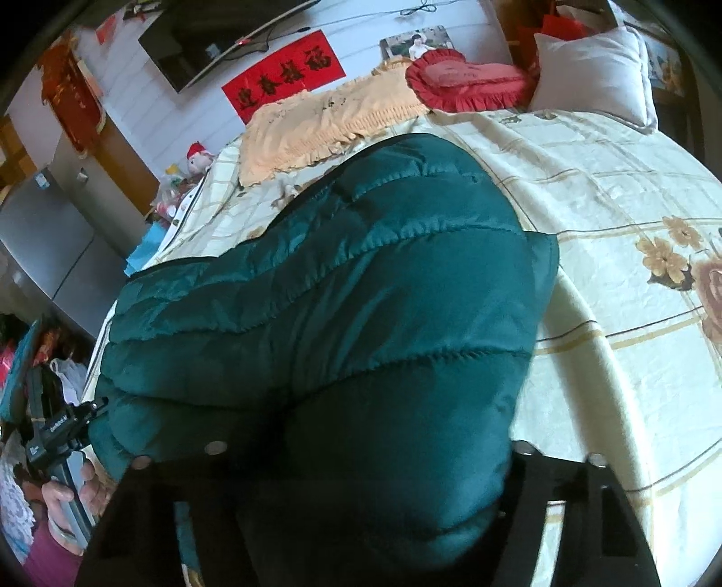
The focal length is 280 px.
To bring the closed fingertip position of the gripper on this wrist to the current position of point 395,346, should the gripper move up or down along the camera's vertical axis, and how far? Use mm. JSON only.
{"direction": "up", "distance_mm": 29}

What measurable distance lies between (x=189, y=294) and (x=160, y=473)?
15.5 cm

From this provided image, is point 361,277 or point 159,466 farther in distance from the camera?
point 361,277

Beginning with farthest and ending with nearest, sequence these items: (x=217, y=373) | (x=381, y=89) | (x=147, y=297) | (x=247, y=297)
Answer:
1. (x=381, y=89)
2. (x=147, y=297)
3. (x=247, y=297)
4. (x=217, y=373)

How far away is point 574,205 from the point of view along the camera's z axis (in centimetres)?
18.7

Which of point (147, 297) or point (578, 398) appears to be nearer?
point (578, 398)

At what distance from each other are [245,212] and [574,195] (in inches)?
22.53

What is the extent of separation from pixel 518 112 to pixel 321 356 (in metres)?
0.779

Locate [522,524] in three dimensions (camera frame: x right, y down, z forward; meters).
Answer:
(0.037, 0.047, 0.043)

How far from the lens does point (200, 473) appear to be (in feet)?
0.210

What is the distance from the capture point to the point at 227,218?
0.534 metres

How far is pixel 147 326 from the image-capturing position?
0.169m

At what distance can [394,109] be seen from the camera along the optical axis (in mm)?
613

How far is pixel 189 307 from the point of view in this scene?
0.162 meters

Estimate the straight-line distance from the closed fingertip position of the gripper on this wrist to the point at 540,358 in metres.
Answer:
0.104

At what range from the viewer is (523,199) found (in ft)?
0.705

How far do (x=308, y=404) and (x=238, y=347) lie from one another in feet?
0.186

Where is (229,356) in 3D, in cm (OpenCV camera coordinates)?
(-6.8, 1.8, 12.8)

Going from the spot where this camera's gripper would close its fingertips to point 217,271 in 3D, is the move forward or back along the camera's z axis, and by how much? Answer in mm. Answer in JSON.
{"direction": "forward", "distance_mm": 59}

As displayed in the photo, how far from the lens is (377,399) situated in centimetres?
7.8

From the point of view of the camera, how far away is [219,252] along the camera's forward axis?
1.453ft

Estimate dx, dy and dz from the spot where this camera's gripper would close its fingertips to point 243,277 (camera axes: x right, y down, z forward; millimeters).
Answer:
(-81, -65, 43)

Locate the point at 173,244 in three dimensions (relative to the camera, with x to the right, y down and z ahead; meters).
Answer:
(-0.610, -0.244, 0.721)

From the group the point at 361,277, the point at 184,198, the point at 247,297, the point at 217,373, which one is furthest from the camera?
the point at 184,198

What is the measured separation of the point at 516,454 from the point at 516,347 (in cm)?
3.6

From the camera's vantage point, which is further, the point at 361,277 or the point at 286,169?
the point at 286,169

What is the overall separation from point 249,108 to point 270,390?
128.6cm
